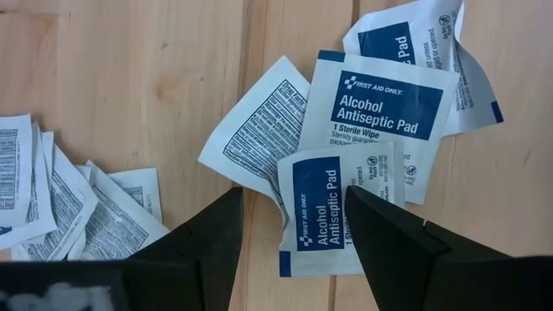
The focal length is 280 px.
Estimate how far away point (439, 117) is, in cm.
10.0
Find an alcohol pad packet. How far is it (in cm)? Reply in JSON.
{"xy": [378, 100], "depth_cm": 10.3}
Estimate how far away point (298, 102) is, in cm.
10.7
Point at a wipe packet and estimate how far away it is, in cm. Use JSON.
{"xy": [317, 171], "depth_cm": 10.5}
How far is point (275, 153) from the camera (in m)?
0.109
